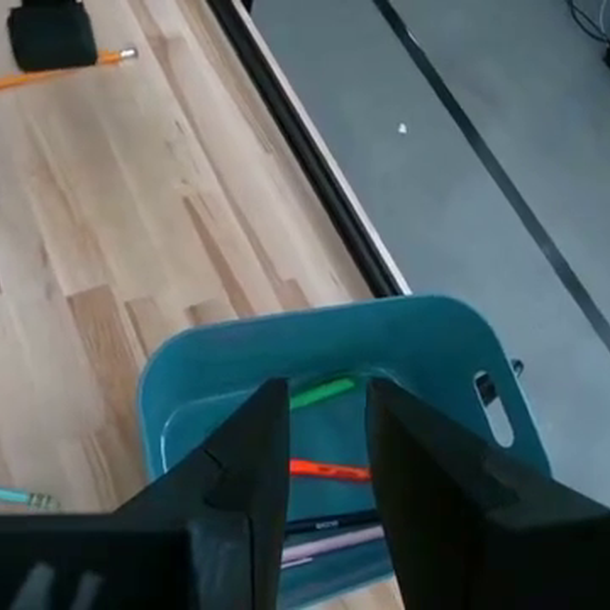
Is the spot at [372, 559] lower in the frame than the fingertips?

Yes

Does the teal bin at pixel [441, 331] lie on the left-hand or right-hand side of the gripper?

Right

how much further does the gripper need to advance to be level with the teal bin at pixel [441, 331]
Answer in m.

Roughly 0.324 m

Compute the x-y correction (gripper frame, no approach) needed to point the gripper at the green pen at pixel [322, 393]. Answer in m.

Right 0.025 m, down 0.188 m

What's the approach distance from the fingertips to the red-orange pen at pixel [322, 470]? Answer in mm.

Roughly 292 mm

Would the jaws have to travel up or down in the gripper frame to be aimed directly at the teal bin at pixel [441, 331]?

Down

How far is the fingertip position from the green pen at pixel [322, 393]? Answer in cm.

Roughly 38.5 cm

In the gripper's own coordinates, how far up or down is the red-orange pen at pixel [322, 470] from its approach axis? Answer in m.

Down 0.237 m

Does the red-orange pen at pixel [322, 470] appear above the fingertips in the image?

No

